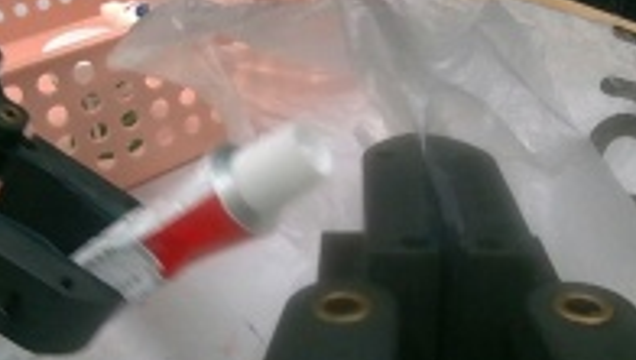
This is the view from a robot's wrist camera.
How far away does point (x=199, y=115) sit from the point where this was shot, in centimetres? 34.5 cm
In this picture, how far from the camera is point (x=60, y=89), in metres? 0.294 m
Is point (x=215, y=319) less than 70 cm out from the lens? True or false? True
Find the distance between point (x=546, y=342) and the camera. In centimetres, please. 6.6 cm
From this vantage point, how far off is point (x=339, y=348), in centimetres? 6.7 cm
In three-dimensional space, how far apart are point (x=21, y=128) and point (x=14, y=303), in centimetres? 4.7 cm
